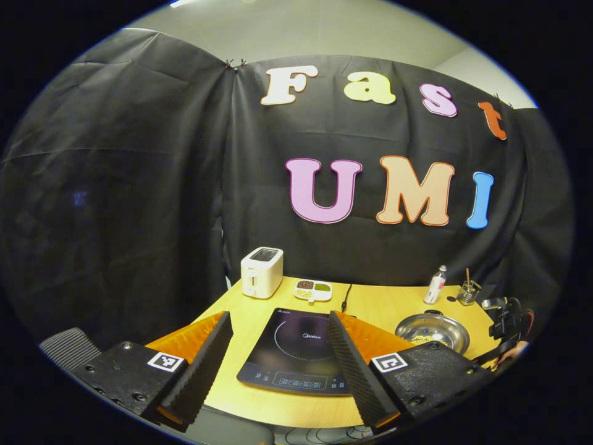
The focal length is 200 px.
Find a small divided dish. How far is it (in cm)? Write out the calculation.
Position in the image: (313, 289)
Endpoints: (294, 289), (332, 294)
Span in pixels = sqrt((332 - 294)**2 + (294 - 289)**2) = 38 px
Real span ~ 15.6 cm
Depth = focal length * real span / span in pixels = 200 * 15.6 / 38 = 82.1 cm
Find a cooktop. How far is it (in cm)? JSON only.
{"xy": [296, 355], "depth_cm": 37.6}
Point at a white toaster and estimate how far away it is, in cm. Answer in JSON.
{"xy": [262, 272], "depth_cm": 66.2}
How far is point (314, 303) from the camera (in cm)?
68.9
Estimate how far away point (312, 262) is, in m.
0.869
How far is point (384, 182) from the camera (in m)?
0.703
